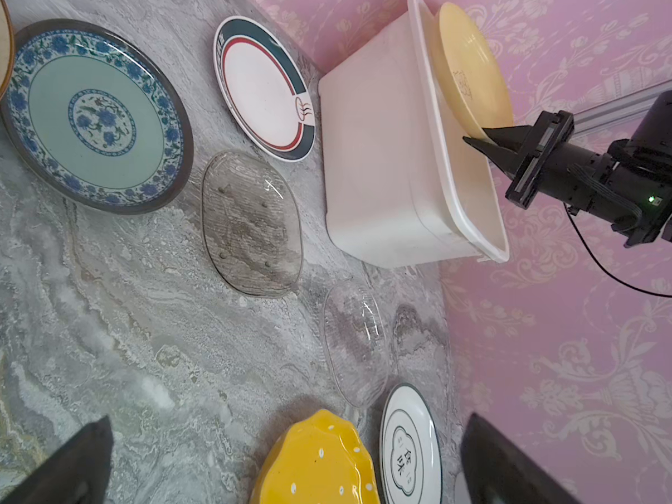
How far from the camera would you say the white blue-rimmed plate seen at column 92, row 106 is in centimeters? 30.2 cm
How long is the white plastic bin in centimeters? 30.6 cm
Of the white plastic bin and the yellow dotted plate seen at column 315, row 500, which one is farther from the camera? the white plastic bin
